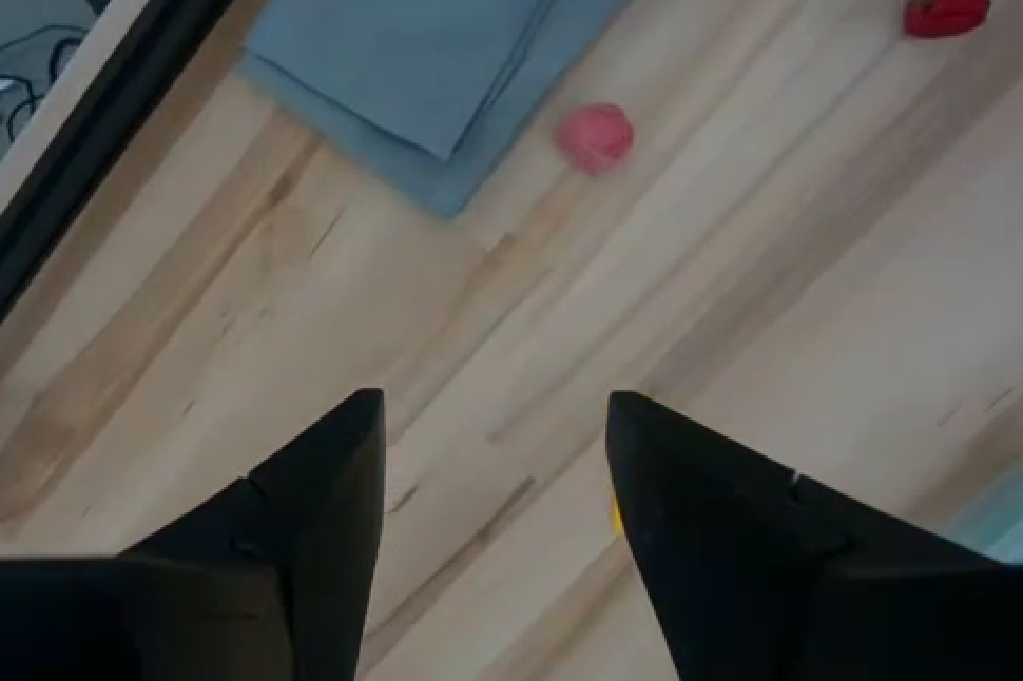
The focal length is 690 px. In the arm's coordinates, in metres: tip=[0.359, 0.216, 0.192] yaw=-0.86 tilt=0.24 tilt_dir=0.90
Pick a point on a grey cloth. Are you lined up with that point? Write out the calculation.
Grey cloth: pixel (433, 17)
Going straight down, the gripper lands at: (480, 299)
Offset right in the picture ≈ -0.019 m
Offset up in the picture ≈ 0.117 m
Picture right, in the arm's axes = (cos(yaw), sin(yaw)) = (cos(-0.86), sin(-0.86)) = (0.652, -0.758)
Picture up, in the arm's axes = (-sin(yaw), cos(yaw)) = (0.758, 0.652)
Move = offset right × picture right + offset up × picture up = -0.019 × (0.652, -0.758) + 0.117 × (0.758, 0.652) = (0.076, 0.091) m
Goal = tip + move = (0.359, 0.216) + (0.076, 0.091) = (0.435, 0.307) m
Length of the move = √(0.076² + 0.091²) = 0.119 m
Lined up (within 0.02 m)? 0.119 ≥ 0.02, so no
